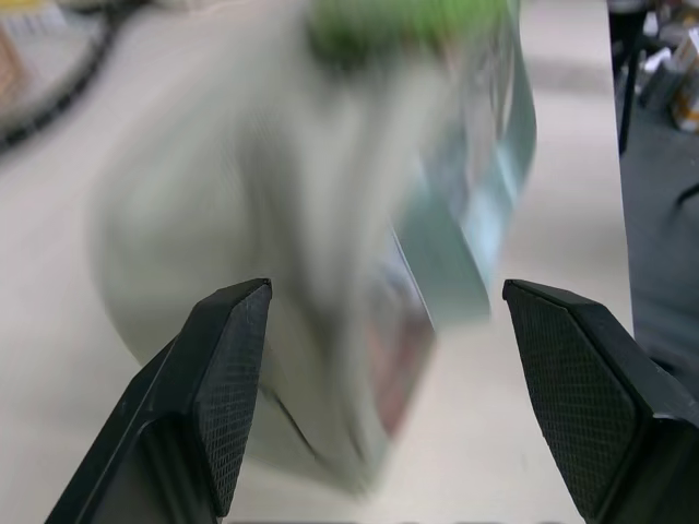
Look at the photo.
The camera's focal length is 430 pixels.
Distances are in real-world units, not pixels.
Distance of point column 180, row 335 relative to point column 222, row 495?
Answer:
approx. 2.6cm
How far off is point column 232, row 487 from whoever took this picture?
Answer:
approx. 7.2cm
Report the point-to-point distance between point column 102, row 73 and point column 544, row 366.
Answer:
approx. 50.4cm
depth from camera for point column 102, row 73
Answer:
approx. 43.3cm
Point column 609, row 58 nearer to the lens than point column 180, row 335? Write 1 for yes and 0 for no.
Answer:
0
